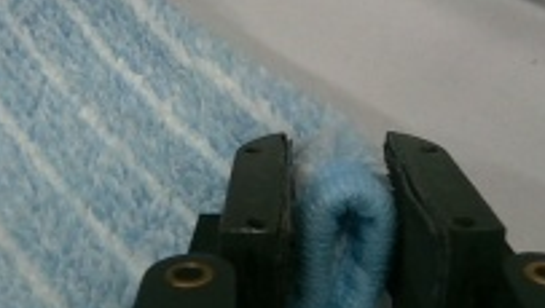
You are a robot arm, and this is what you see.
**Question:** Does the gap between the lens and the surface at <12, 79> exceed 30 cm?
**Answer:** no

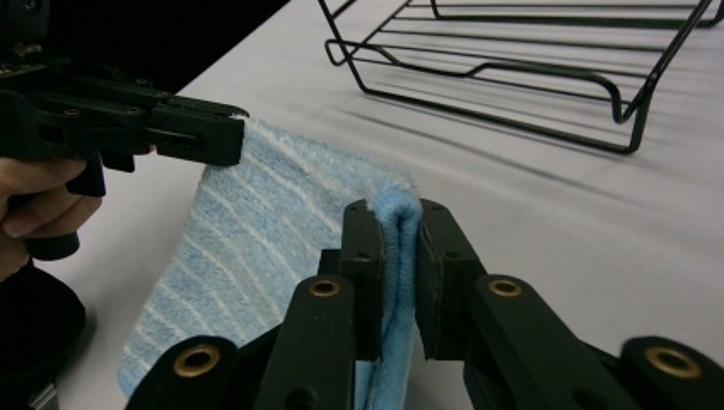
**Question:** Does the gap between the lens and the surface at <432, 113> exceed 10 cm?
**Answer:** yes

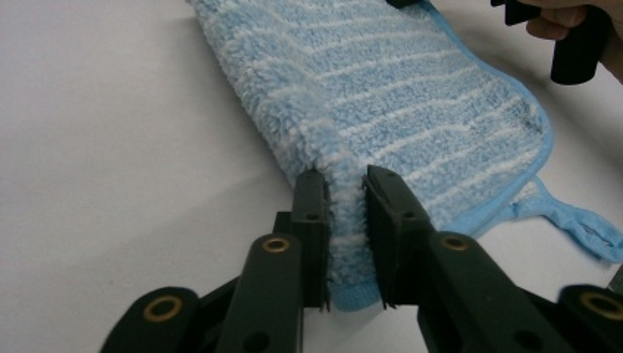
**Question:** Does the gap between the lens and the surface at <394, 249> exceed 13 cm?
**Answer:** no

